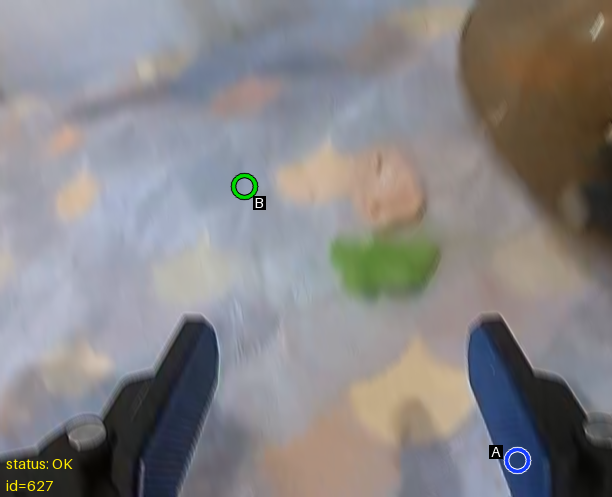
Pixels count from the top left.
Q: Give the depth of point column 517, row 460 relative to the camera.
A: about 8.0 centimeters
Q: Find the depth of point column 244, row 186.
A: about 31.3 centimeters
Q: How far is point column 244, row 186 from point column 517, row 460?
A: about 25.5 centimeters
